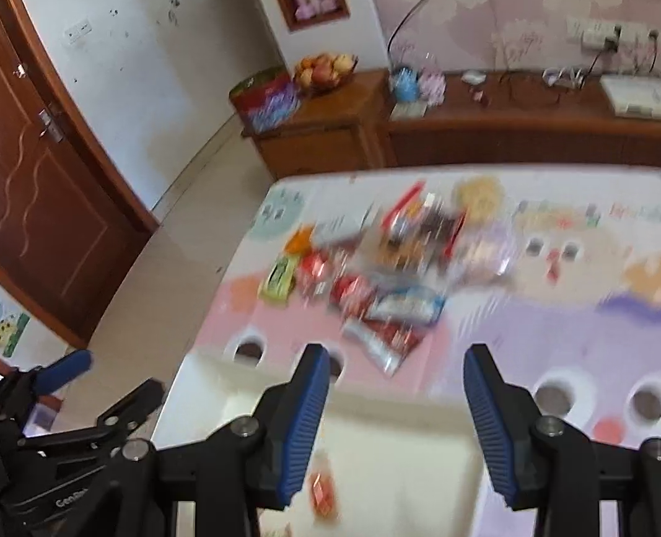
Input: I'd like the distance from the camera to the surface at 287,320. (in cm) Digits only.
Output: 48.3
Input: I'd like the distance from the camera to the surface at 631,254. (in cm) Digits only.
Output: 34.7
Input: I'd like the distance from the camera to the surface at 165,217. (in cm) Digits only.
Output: 223.5
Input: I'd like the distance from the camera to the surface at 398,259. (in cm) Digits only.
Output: 42.4
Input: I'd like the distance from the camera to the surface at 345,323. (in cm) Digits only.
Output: 43.5
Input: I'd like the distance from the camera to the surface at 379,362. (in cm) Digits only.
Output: 39.8
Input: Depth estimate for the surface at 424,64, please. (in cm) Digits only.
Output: 127.4
